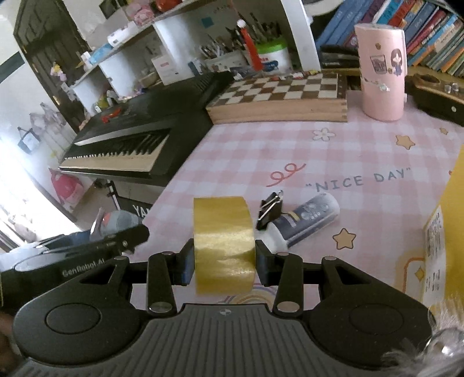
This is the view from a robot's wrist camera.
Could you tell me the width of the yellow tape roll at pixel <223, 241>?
3.5 cm
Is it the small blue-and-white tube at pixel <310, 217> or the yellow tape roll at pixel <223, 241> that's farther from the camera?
the small blue-and-white tube
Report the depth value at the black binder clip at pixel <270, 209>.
24.7 cm
